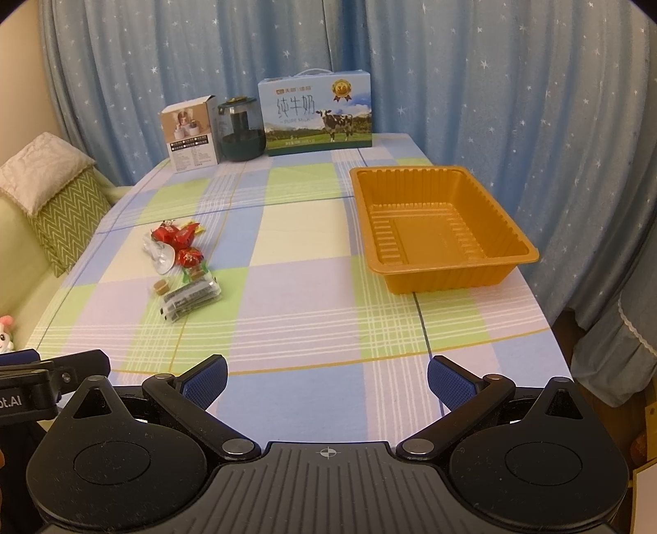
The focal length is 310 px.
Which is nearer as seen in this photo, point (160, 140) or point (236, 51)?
point (236, 51)

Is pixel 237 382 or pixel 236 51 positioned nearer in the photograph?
pixel 237 382

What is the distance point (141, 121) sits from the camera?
3.548 ft

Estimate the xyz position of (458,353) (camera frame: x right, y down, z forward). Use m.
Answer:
(0.141, 0.074, 0.308)

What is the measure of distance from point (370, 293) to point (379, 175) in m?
0.236

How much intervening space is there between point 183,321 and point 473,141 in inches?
37.24

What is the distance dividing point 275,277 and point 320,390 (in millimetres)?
181

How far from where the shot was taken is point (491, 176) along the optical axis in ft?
2.890

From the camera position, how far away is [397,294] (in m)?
0.377

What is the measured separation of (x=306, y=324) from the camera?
35.5cm

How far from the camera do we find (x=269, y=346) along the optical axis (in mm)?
336

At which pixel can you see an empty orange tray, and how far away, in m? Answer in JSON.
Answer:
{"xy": [447, 283], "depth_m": 0.355}

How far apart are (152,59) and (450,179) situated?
3.891 ft

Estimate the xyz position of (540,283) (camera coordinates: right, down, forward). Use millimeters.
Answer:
(906, -4, 1089)

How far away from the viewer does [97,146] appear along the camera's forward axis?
3.764ft

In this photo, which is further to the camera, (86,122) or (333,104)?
(86,122)

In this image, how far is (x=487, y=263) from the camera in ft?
1.023

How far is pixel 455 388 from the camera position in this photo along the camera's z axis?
0.338ft
